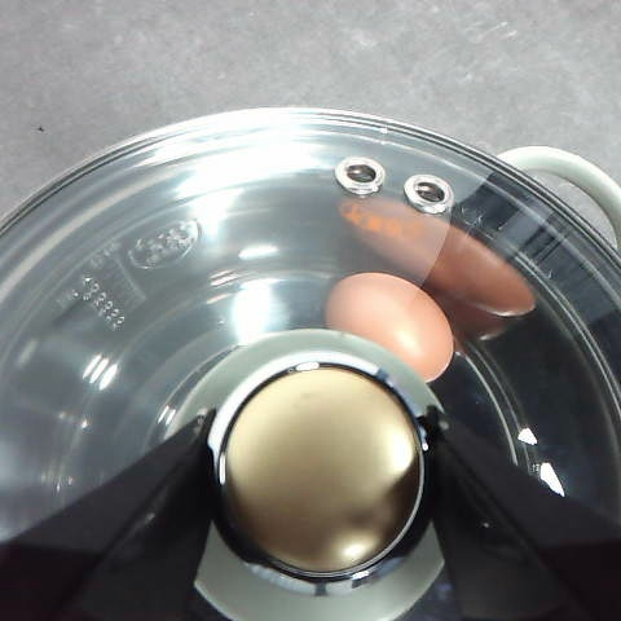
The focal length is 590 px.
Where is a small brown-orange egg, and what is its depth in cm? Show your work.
Position in the image: (378, 307)
Edges: (335, 286), (452, 350)
Size in pixels = √((452 - 335)² + (350 - 286)²) = 133 px
True size ≈ 4.9 cm
Distance = focal length · true size / size in pixels = 590 · 4.9 / 133 = 21.7 cm
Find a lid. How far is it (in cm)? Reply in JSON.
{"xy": [220, 233], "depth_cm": 20.6}
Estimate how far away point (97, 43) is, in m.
0.379
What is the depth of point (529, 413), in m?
0.214
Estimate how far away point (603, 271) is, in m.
0.198
